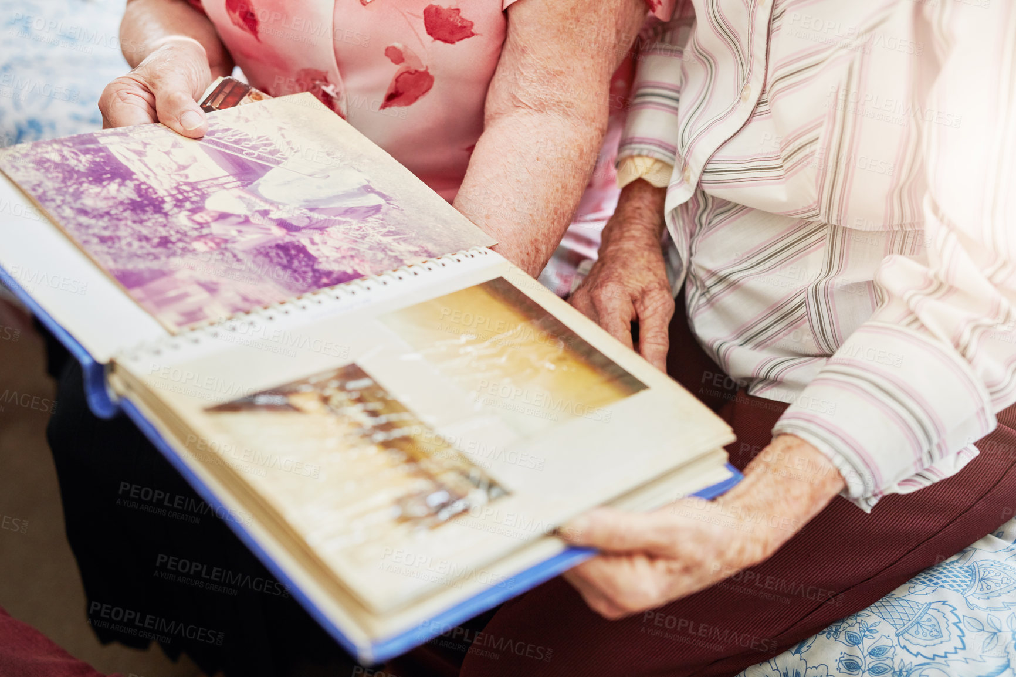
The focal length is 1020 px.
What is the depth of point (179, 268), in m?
0.57
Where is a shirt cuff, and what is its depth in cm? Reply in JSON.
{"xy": [891, 413], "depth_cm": 59.7}
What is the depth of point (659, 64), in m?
0.88
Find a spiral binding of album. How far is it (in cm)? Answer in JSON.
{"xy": [312, 302], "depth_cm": 57.2}
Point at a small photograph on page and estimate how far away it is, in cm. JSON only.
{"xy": [352, 453], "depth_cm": 49.8}
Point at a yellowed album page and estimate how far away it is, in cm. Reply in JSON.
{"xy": [429, 423], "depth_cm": 51.8}
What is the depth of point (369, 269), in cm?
60.7
